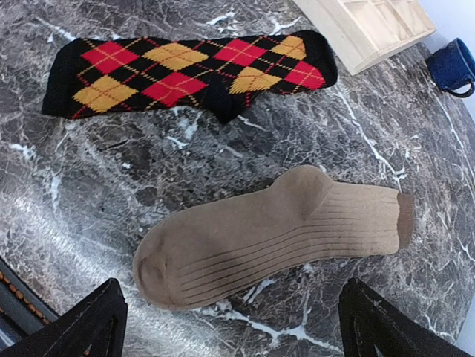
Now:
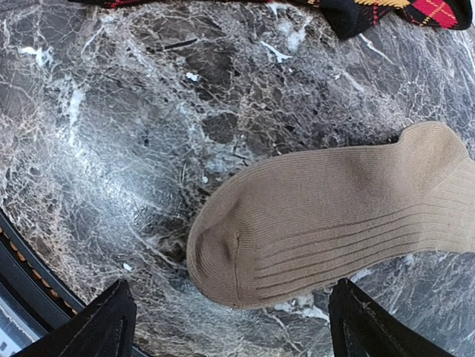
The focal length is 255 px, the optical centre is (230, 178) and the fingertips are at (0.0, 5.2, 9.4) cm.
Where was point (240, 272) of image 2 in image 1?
[170, 287]
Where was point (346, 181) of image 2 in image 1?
[234, 220]
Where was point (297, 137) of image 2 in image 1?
[196, 196]
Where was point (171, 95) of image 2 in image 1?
[115, 178]
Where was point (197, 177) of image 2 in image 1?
[135, 228]
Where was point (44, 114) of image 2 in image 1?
[34, 193]
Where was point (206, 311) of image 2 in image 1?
[154, 319]
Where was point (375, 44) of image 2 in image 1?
[250, 120]
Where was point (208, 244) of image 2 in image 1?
[147, 270]
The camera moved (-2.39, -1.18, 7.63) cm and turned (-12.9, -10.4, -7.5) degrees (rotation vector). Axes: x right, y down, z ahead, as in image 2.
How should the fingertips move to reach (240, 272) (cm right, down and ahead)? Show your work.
Same point in image 1: (170, 287)
Lens distortion: too large to triangulate
Depth by eye ≈ 12.8 cm
Right of the camera ≈ 0.5 cm
Down from the camera ≈ 5.0 cm
From the fingertips = (right, down, depth) - fingertips = (0.5, 5.0, 12.8) - (0.0, 5.2, 9.4) = (0.5, -0.2, 3.4) cm
Would closing now pinch that exact spot? no
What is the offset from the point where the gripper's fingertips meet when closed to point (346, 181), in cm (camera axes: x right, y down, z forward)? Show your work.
Same point in image 1: (234, 220)
Lens distortion: too large to triangulate
Depth by eye ≈ 13.2 cm
Right of the camera ≈ 6.4 cm
Down from the camera ≈ 0.2 cm
From the fingertips = (right, down, depth) - fingertips = (6.4, 0.2, 13.2) - (0.0, 5.2, 9.4) = (6.4, -5.0, 3.8) cm
Would closing now pinch that exact spot? no
